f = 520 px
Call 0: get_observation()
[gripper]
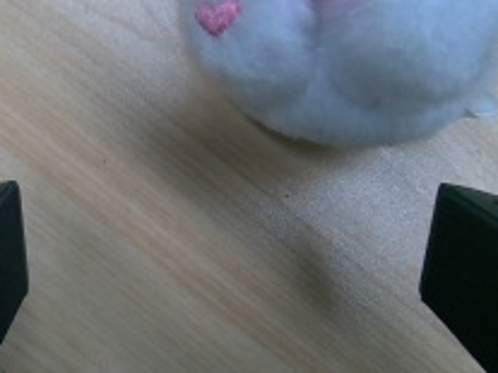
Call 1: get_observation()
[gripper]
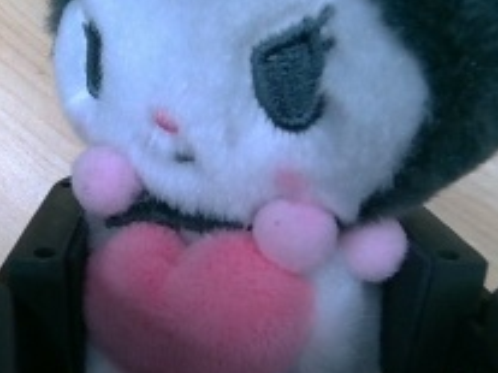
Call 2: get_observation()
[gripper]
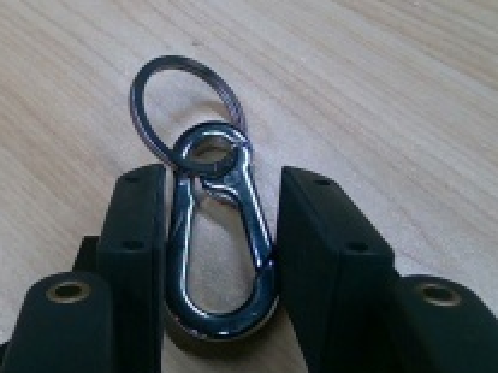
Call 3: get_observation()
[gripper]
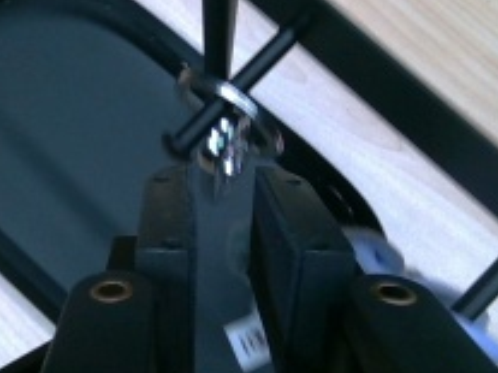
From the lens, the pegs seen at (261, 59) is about 0.117 m away.
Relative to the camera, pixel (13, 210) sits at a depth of 0.280 m.
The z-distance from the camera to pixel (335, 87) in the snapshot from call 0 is 0.085 m.
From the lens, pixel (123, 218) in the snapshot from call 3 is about 0.286 m away.
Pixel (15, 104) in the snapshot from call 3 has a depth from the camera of 0.289 m.
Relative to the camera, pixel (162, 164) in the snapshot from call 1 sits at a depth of 0.074 m.
